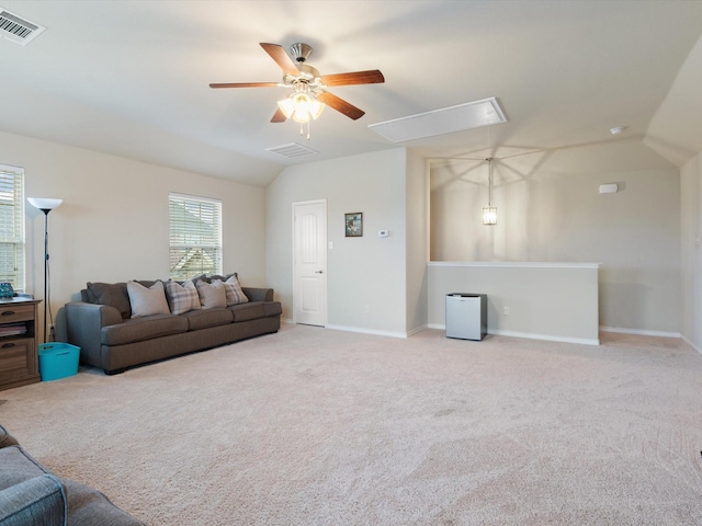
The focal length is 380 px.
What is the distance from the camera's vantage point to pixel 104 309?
3959mm

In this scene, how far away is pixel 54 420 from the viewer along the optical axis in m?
2.77

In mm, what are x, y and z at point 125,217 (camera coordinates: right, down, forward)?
(-2977, -601, 5039)

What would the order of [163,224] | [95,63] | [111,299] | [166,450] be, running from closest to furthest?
[166,450], [95,63], [111,299], [163,224]

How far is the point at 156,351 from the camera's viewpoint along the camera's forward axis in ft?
13.9

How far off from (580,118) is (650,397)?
9.56 ft

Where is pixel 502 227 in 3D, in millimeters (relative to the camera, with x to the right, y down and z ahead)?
(2731, -641, 6859)

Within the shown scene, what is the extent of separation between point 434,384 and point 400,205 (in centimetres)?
284

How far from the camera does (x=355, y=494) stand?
6.34 ft

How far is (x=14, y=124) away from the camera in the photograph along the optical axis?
3902mm

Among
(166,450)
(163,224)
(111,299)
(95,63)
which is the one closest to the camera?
(166,450)

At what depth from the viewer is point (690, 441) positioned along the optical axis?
8.05ft

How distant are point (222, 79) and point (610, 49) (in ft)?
10.2

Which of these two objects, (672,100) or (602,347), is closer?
(672,100)

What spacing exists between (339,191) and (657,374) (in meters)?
4.61

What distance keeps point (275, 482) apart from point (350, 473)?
0.41m

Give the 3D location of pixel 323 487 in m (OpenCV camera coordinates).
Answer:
(-0.15, 1.17, 2.00)

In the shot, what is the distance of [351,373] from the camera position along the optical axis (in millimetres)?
3898

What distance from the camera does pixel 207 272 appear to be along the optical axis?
20.5 feet

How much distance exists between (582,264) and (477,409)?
3.26m

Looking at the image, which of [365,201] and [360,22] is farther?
[365,201]

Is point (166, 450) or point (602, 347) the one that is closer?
point (166, 450)

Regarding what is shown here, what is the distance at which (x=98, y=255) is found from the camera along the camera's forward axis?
15.6ft
